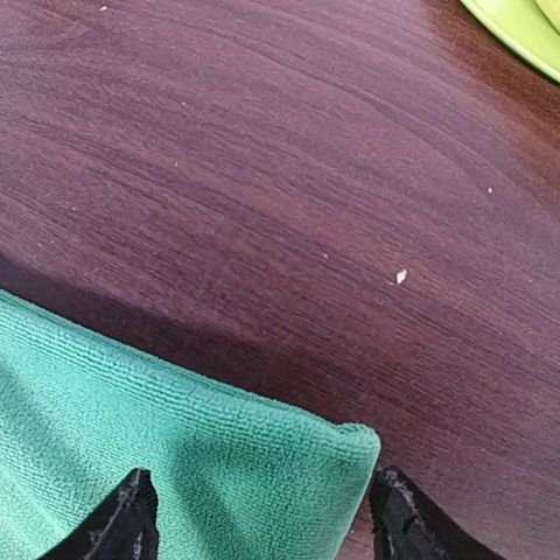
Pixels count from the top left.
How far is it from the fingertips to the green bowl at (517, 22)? 9.3 in
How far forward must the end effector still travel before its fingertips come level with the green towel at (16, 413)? 0.6 in
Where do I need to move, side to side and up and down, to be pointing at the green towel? left 3.0 in and up 0.3 in
